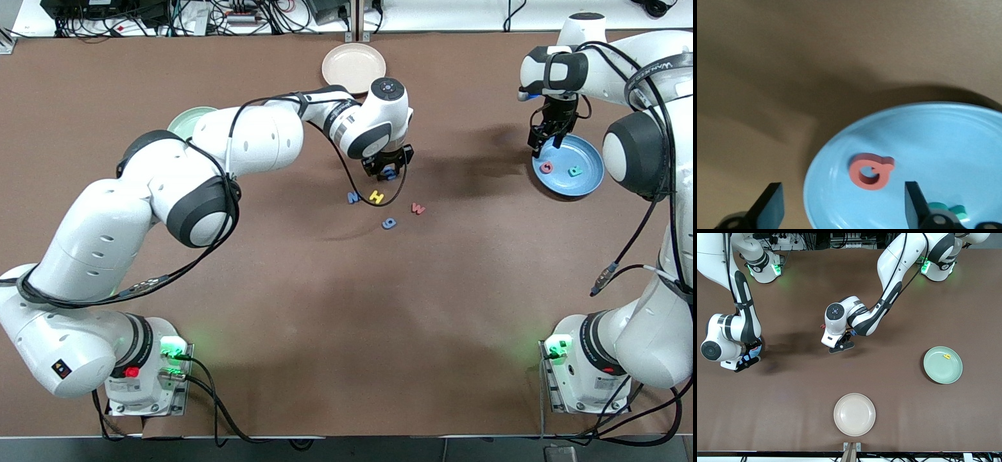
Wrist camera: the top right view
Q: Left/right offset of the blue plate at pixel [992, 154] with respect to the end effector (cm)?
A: Right by 10.8 cm
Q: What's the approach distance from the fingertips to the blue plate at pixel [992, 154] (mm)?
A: About 25 mm
